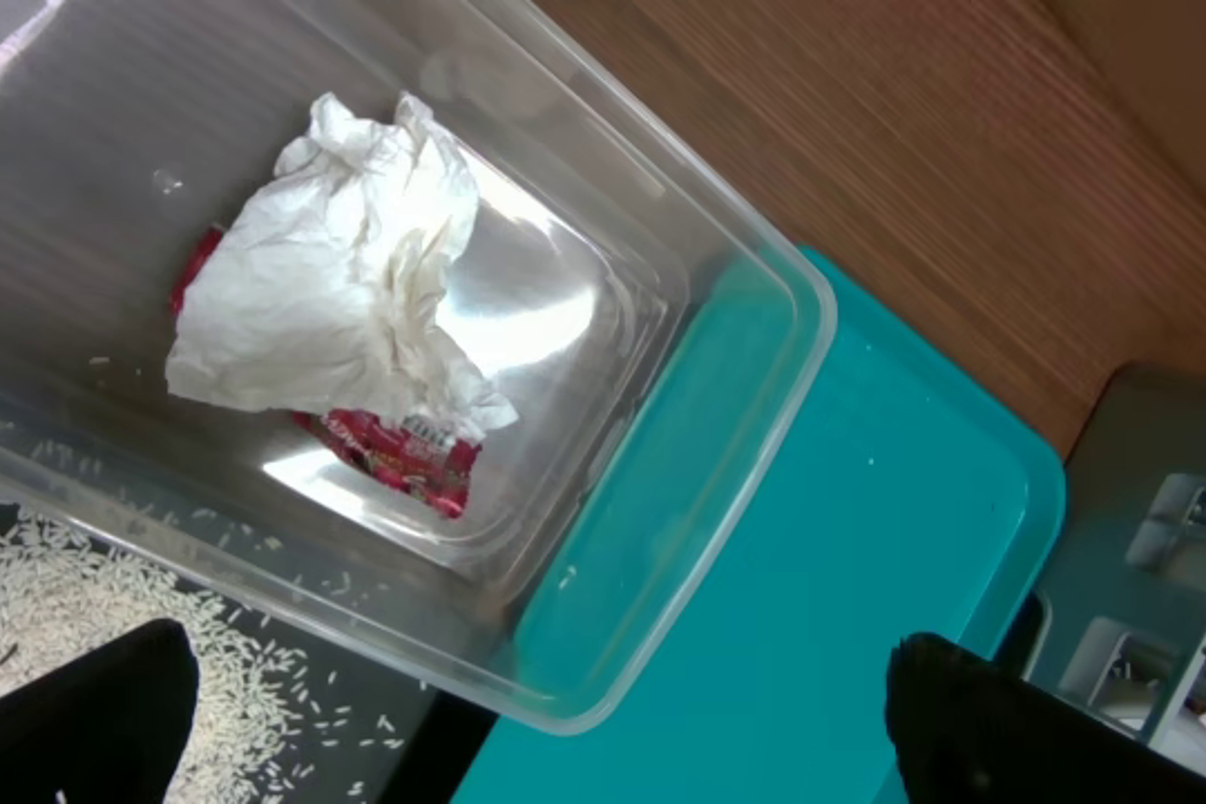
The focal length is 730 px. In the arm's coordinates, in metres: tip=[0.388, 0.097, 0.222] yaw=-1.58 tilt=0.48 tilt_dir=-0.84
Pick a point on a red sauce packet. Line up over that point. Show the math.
Red sauce packet: at (412, 456)
Going straight down, the gripper lands at: (366, 430)
Error right in the image ≈ 0.017 m
Error up in the image ≈ -0.012 m
Image right, in the arm's axes = (cos(yaw), sin(yaw)) = (cos(-1.58), sin(-1.58)) = (-0.009, -1.000)
Image up, in the arm's axes = (-sin(yaw), cos(yaw)) = (1.000, -0.009)
Move = error right · image right + error up · image up = 0.017 · (-0.009, -1.000) + (-0.012) · (1.000, -0.009) = (-0.012, -0.017) m
Target = tip + move = (0.388, 0.097) + (-0.012, -0.017) = (0.376, 0.080) m
Length of the move = √((-0.012)² + (-0.017)²) = 0.021 m
Lined up before moving (within 0.02 m)? 0.021 ≥ 0.02, so no
